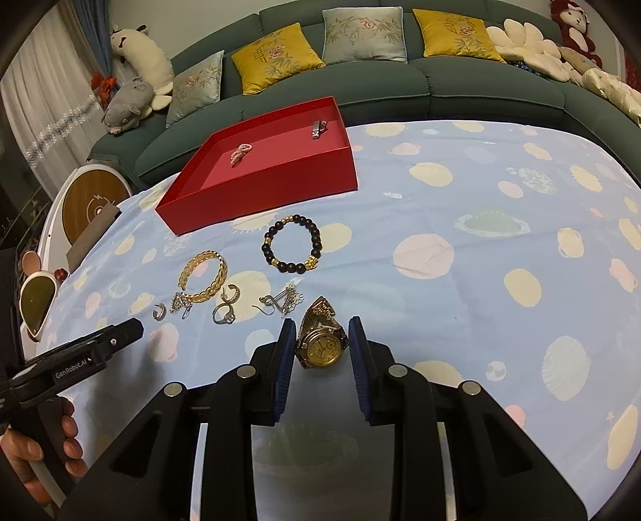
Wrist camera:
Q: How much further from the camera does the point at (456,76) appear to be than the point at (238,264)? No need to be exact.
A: Approximately 38 centimeters
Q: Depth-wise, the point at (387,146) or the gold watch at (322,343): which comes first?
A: The gold watch at (322,343)
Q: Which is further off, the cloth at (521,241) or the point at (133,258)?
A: The point at (133,258)
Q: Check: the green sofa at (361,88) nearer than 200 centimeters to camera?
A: Yes
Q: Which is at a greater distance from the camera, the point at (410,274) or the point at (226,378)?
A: The point at (410,274)
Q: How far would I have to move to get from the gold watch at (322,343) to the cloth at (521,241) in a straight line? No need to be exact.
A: Approximately 18 centimeters
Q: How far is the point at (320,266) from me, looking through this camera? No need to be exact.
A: Approximately 20 centimeters
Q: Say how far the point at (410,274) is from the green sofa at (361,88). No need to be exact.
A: Approximately 81 centimeters
